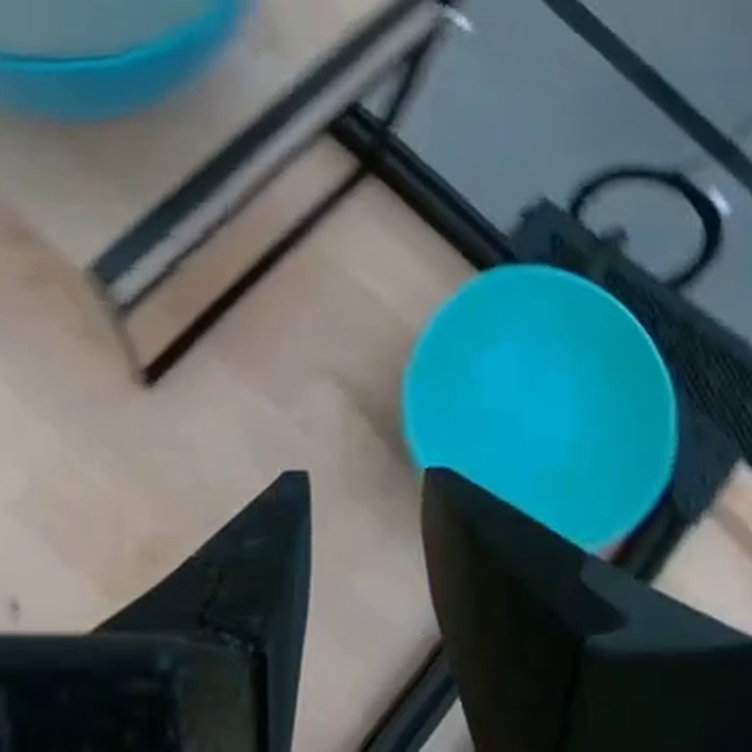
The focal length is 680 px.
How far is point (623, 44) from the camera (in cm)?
153.2
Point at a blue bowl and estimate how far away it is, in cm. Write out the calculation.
Pixel: (537, 408)
Opposite edges: (422, 334), (673, 458)
Span in pixels = √((673 − 422)² + (458 − 334)²) = 280 px
Physical span ≈ 15.2 cm
Distance = focal length × physical span / span in pixels = 680 × 15.2 / 280 = 36.9 cm
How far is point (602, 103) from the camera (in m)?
1.49
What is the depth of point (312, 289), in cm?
42.1
